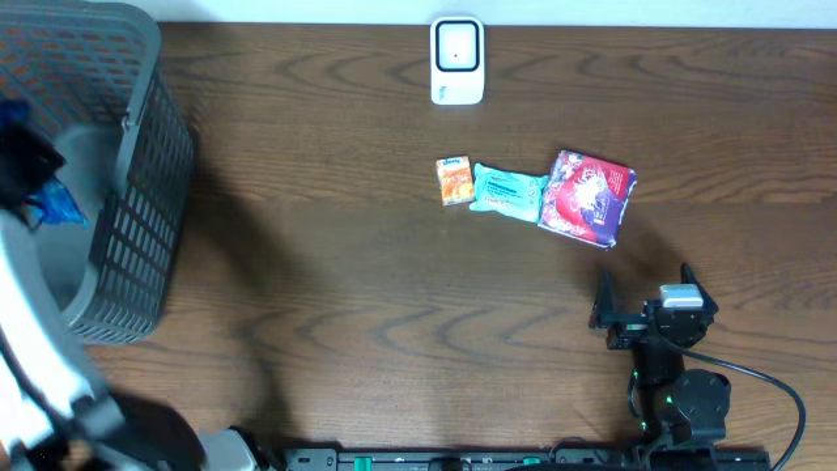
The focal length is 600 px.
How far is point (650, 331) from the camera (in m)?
0.69
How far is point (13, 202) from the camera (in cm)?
49.5
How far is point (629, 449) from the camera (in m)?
0.72
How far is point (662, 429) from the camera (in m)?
0.65
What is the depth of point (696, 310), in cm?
72.1
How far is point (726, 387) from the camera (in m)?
0.60
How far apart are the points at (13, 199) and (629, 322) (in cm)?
63.2
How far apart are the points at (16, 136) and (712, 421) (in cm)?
75.9
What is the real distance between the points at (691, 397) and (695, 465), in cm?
9.5
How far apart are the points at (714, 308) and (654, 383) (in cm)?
11.5
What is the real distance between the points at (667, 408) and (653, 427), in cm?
5.6
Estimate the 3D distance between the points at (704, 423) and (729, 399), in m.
0.04
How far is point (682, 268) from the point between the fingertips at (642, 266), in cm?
4.8
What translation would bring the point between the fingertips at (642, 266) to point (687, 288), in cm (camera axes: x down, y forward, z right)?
2.8, -0.9, 5.3
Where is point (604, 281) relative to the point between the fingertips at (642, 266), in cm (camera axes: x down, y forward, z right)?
1.8, -2.3, -5.6
